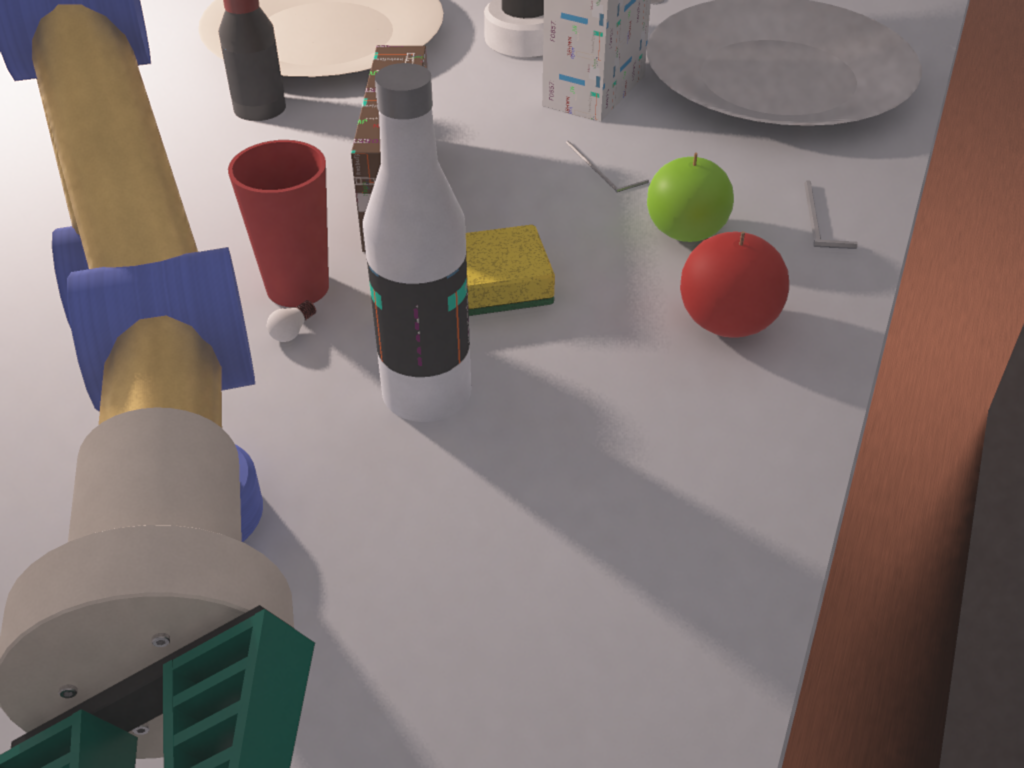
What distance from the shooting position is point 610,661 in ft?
1.978

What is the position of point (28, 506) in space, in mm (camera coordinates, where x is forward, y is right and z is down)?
(683, -294, 74)

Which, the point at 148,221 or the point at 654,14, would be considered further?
the point at 654,14

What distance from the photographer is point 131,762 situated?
32.5 cm

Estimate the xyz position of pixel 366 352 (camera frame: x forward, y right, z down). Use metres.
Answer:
(0.784, -0.102, -0.022)

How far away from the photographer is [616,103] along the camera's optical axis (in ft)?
3.367

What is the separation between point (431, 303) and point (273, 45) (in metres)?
0.429

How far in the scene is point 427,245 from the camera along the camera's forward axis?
639 millimetres

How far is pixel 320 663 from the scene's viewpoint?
1.976 ft

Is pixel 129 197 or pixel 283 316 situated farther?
pixel 283 316

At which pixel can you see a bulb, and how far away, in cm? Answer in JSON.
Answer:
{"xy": [289, 321], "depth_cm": 77.7}

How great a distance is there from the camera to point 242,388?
29.83 inches

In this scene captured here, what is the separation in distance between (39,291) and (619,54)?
52.3 centimetres

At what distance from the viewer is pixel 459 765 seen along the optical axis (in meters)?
0.560

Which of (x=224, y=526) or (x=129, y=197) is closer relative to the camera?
(x=224, y=526)

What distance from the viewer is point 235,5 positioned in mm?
945

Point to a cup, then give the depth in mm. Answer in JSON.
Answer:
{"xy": [285, 217], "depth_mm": 756}

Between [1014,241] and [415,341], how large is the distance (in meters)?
1.799

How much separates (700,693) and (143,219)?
36.4 centimetres
